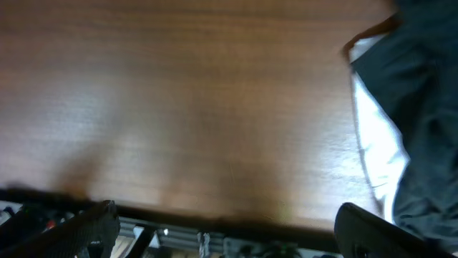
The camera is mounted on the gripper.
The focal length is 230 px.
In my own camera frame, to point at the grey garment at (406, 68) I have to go up.
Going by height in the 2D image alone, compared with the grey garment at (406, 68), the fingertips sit lower.
